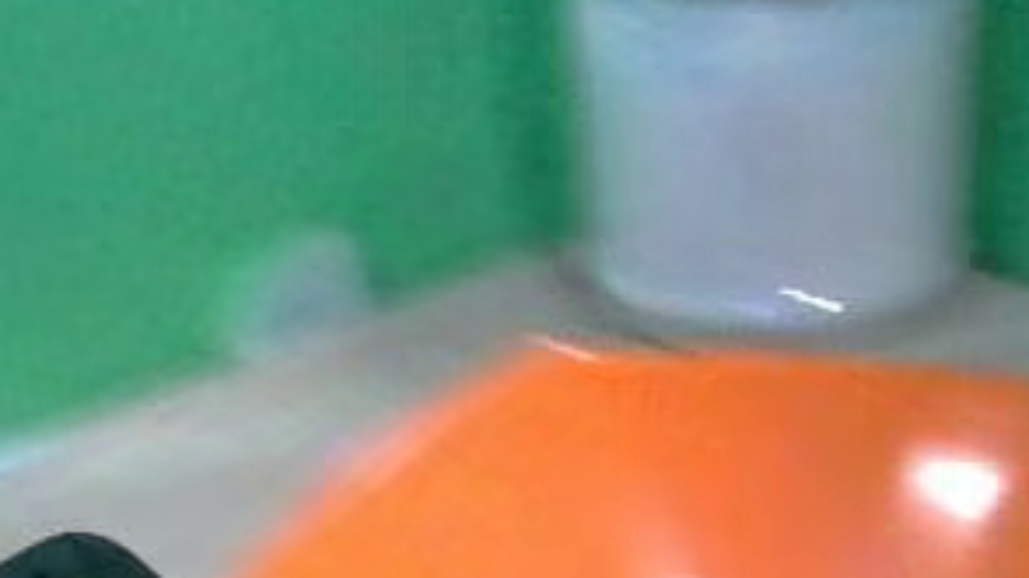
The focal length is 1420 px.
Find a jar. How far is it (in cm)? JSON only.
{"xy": [771, 19], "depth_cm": 35.0}
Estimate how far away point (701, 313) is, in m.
0.394
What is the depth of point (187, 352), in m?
0.417
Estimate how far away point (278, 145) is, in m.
0.404
